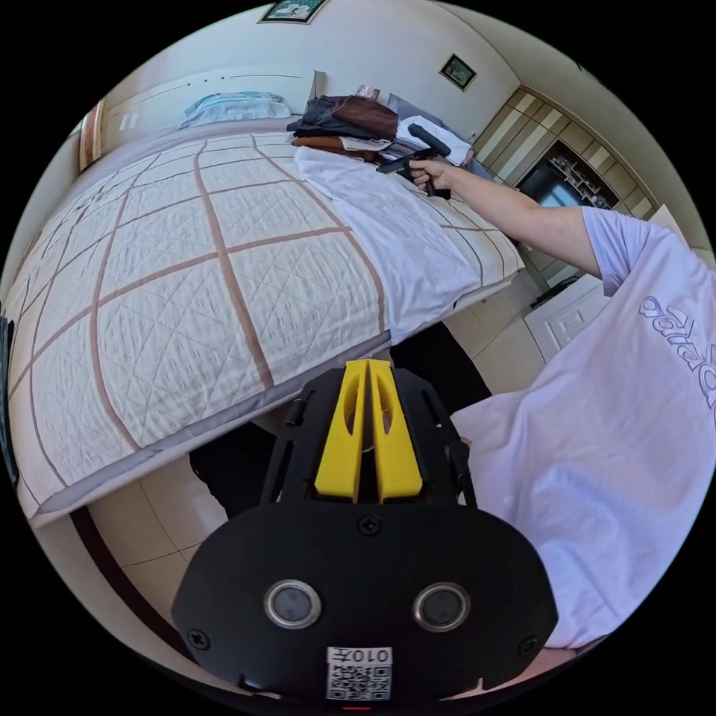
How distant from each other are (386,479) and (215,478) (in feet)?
1.31

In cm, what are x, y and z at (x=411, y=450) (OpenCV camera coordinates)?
(1.9, 3.1, 7.3)

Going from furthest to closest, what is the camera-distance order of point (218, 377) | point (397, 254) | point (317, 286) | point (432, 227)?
1. point (432, 227)
2. point (397, 254)
3. point (317, 286)
4. point (218, 377)

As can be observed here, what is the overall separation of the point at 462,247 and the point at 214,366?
58.5 cm

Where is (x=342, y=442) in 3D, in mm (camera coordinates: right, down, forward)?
(-7, 29, 76)

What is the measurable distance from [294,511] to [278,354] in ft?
0.71

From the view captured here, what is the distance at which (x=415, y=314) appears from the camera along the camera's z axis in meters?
0.36

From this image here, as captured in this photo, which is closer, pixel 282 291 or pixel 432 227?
pixel 282 291

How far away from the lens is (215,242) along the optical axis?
0.21 meters

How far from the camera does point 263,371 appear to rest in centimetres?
23.5

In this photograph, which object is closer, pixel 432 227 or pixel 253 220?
pixel 253 220

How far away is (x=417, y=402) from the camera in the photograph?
0.302 ft

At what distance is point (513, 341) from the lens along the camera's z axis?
158.2 cm

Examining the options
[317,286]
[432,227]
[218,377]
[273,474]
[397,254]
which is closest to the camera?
[273,474]

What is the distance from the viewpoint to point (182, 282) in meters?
0.18

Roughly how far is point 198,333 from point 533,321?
258.4 cm

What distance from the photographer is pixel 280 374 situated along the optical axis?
255 mm

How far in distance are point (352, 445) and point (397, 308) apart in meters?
0.29

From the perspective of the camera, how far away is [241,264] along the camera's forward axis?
21.4 centimetres

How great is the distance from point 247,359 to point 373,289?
0.20 metres

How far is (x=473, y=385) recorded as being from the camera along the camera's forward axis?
43.2 cm

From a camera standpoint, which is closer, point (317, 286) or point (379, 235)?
point (317, 286)

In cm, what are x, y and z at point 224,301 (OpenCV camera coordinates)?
(-15.1, -7.2, 19.8)
